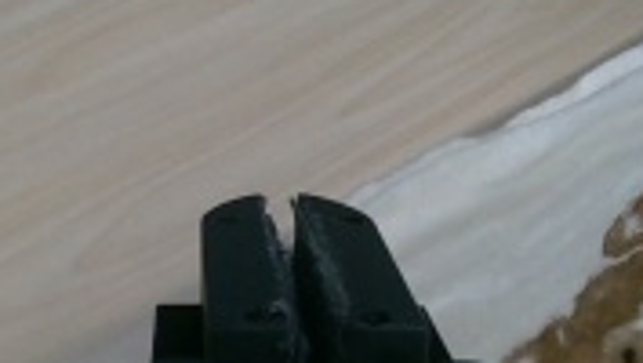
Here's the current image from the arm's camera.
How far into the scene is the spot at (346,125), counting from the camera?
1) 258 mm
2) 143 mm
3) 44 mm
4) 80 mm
1) 258 mm

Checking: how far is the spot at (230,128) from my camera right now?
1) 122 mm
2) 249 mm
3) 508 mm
2) 249 mm

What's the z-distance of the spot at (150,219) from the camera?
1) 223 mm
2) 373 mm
1) 223 mm

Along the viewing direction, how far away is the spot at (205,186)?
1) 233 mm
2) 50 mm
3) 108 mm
1) 233 mm

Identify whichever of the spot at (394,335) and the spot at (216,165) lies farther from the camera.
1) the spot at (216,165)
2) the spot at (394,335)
1) the spot at (216,165)

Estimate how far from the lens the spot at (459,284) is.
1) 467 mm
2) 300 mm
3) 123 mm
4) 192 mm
4) 192 mm

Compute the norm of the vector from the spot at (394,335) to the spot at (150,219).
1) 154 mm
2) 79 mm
1) 154 mm

